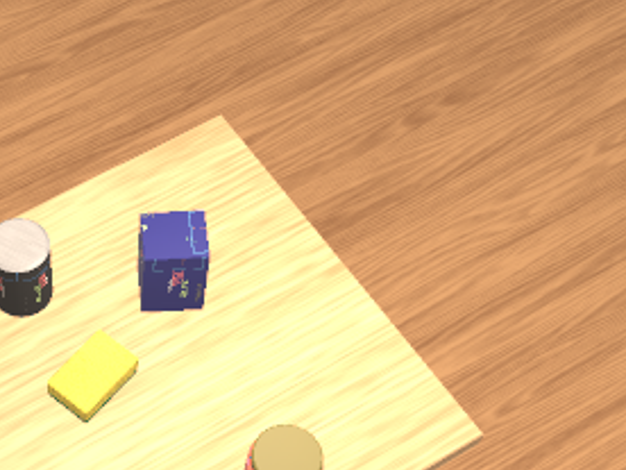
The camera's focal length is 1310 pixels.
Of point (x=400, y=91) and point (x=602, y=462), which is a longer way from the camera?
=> point (x=400, y=91)
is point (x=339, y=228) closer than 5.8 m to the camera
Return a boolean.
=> true
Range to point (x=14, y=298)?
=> about 1.50 m
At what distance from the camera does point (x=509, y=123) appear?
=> about 2.90 m
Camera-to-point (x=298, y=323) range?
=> about 1.59 m
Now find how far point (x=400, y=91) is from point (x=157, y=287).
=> about 1.48 m
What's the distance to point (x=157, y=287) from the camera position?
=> about 1.52 m
